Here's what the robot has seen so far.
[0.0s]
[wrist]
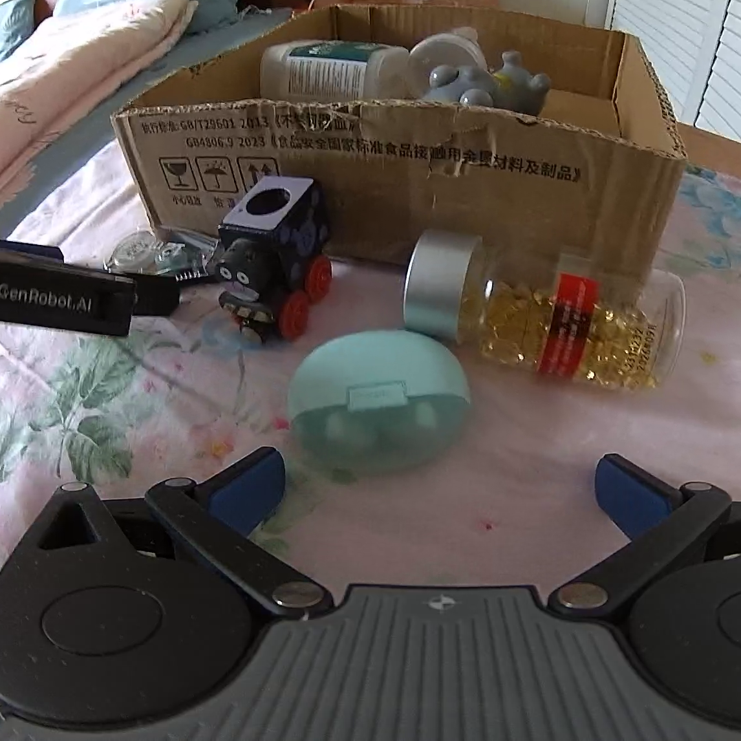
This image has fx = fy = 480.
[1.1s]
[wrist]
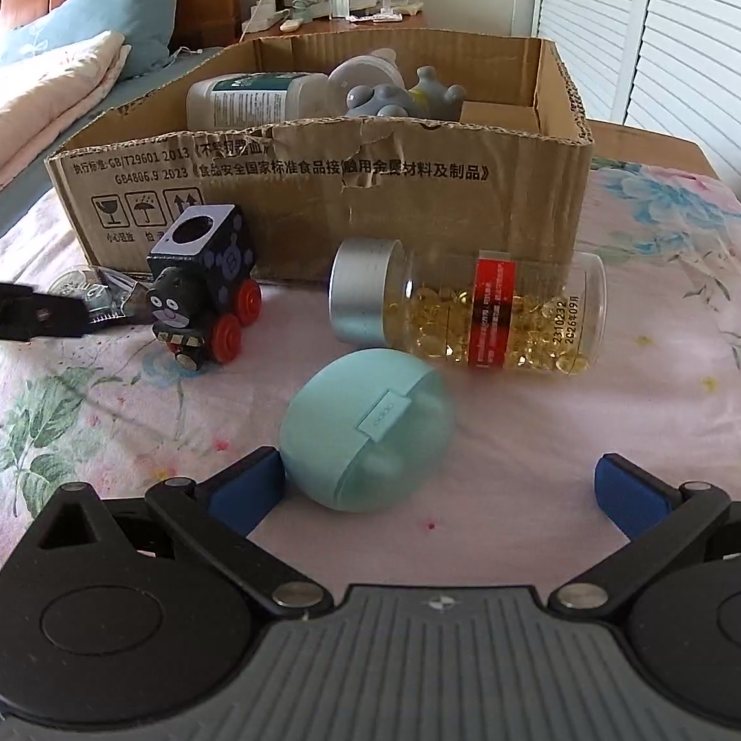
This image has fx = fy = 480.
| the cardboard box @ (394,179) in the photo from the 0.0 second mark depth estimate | 17.3 centimeters |
